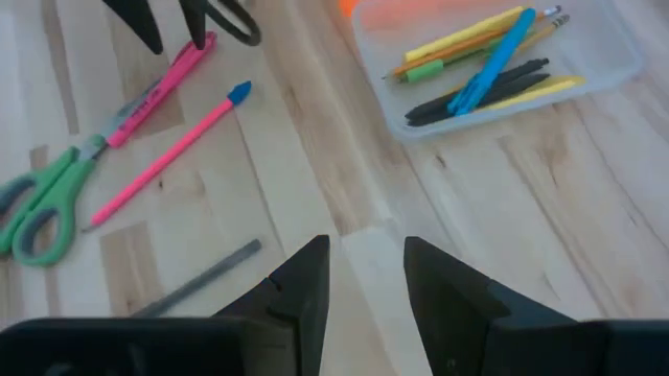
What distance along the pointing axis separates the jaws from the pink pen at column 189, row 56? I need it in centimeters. 24.2 cm.
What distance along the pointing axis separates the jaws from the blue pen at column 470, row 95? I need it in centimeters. 18.7 cm.
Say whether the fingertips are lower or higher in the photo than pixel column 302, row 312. Higher.
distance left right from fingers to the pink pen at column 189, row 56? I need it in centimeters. 14.7 cm to the left.
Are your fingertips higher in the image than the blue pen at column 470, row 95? No.
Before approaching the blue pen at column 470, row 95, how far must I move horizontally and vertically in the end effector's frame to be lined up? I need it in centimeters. 9.7 cm to the right; 3.2 cm up.
